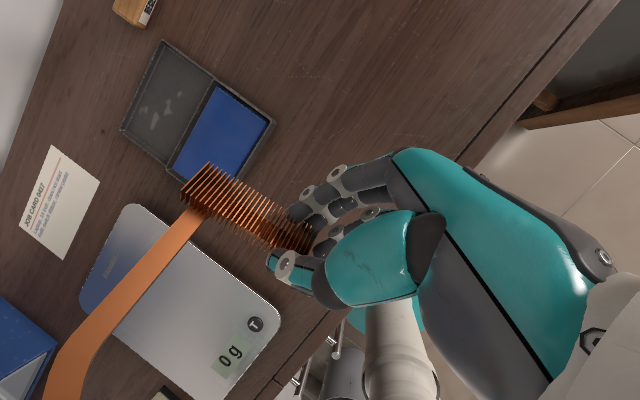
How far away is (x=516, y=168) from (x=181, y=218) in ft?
3.70

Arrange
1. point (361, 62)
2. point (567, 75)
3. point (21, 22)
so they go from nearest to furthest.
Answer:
point (361, 62)
point (21, 22)
point (567, 75)

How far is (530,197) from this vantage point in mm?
944

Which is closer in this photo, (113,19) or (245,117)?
(245,117)

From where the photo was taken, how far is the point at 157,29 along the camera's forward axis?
27.2cm

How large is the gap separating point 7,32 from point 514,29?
49.0cm

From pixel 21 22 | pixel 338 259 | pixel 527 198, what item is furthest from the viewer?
pixel 527 198

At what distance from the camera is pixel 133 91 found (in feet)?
0.94

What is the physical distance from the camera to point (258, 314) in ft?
0.94

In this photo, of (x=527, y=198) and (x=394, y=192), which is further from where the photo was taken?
(x=527, y=198)

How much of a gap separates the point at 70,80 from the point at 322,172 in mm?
306

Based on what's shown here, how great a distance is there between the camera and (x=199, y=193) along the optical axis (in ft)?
0.34

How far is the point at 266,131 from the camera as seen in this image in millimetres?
254

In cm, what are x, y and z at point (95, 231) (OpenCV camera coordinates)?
(-27.9, 3.9, 32.7)

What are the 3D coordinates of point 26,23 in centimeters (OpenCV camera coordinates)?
(-31.2, -18.8, 28.0)

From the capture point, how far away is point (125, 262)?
30.5 cm

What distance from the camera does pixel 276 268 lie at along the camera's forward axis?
0.314 feet

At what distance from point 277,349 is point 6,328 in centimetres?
36.4

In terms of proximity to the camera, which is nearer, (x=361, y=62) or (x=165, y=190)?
(x=361, y=62)

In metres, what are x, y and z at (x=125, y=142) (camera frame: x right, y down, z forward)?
(-0.221, -0.065, 0.300)

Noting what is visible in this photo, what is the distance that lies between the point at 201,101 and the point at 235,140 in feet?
0.16

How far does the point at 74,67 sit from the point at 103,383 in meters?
0.41

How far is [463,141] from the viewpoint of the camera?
0.24 m
